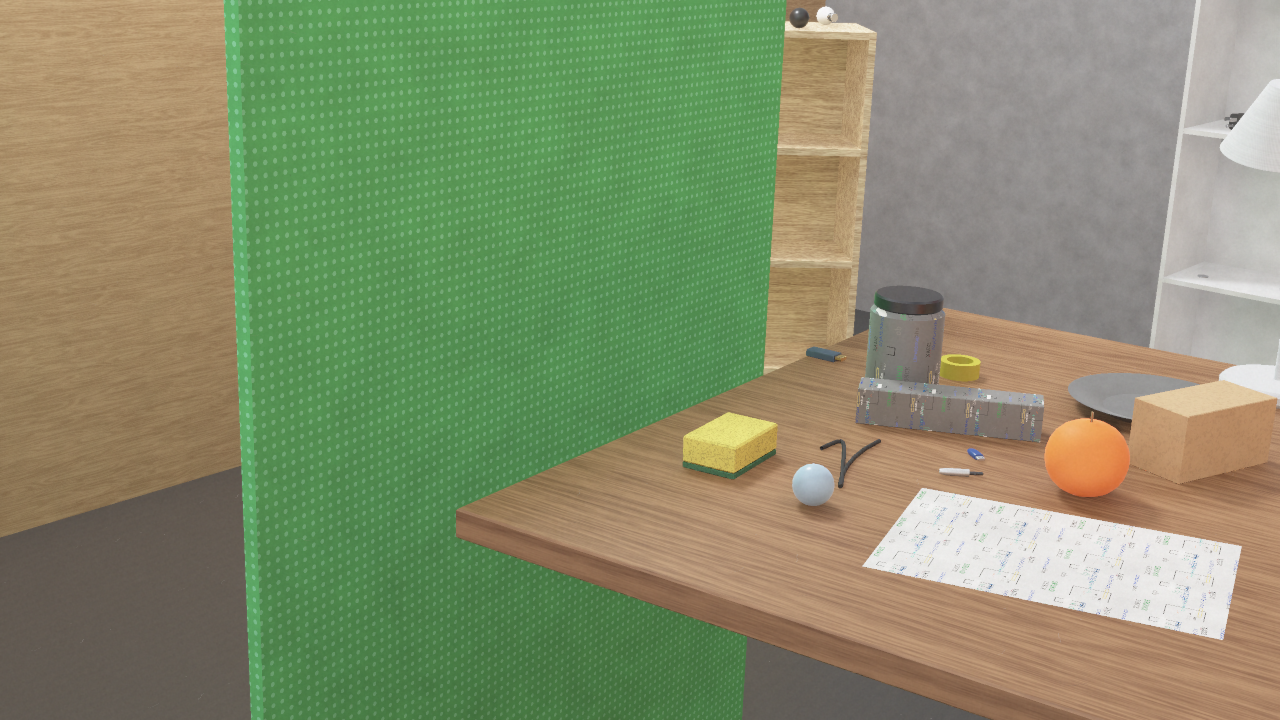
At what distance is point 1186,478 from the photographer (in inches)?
63.42

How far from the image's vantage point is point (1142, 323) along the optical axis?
496.5 centimetres

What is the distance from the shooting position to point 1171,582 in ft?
4.522

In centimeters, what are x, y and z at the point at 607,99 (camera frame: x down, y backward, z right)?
(-32.3, -198.6, -4.0)

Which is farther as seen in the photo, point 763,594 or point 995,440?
point 995,440

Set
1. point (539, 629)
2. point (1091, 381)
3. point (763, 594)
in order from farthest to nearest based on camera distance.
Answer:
point (539, 629) > point (1091, 381) > point (763, 594)

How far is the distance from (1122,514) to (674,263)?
32.62 inches

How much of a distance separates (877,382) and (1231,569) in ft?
1.528

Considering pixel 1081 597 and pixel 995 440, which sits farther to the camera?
pixel 995 440

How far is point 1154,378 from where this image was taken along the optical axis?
1.902 metres

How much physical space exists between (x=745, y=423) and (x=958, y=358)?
1.397 ft

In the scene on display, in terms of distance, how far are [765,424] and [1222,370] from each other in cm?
70.3

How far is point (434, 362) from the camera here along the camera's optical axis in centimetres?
181.5

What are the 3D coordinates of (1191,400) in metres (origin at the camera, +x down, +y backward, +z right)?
(0.041, -1.637, 0.564)

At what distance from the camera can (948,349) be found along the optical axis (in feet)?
6.702

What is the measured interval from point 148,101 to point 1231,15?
7.402 ft

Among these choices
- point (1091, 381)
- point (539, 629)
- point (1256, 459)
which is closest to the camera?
point (1256, 459)

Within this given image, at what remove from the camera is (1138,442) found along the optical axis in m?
1.644

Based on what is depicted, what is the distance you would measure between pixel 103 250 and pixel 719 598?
2.595 meters

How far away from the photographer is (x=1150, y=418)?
1627mm

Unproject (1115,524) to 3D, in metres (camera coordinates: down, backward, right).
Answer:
(0.154, -1.500, 0.445)

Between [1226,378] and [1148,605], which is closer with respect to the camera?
[1148,605]

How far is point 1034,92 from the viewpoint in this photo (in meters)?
5.045
